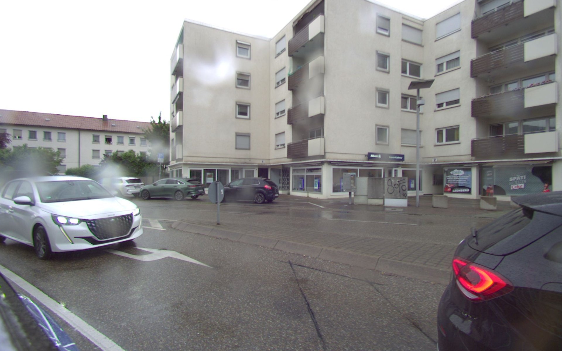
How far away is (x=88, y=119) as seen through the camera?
5473cm

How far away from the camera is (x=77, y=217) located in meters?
5.03

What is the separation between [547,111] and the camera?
60.3 feet

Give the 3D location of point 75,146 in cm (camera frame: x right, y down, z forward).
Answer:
(-3441, -457, 4998)

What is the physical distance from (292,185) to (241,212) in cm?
1158

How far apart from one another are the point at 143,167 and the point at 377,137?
2930 cm

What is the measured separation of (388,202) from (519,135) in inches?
479

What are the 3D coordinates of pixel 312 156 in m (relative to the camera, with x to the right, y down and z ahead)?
(2.58, -1.23, 20.88)

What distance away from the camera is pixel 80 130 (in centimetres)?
5025

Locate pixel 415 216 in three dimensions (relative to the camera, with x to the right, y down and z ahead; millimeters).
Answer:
(6069, 1762, 12783)

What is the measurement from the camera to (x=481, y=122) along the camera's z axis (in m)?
21.1

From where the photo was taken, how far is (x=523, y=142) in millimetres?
18004

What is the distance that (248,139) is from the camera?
27.1 m

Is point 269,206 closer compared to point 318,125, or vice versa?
point 269,206

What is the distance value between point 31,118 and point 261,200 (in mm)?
53065

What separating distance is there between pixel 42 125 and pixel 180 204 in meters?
45.8

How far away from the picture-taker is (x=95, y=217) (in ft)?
17.1

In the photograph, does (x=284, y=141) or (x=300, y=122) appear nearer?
(x=300, y=122)

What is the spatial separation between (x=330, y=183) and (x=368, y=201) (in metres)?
4.54

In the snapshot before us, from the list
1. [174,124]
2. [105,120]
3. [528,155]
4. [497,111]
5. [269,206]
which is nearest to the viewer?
[269,206]

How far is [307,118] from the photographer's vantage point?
21.8m

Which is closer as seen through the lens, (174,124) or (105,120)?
(174,124)

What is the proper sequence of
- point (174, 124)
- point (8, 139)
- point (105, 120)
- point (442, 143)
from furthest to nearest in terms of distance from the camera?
point (105, 120)
point (8, 139)
point (174, 124)
point (442, 143)
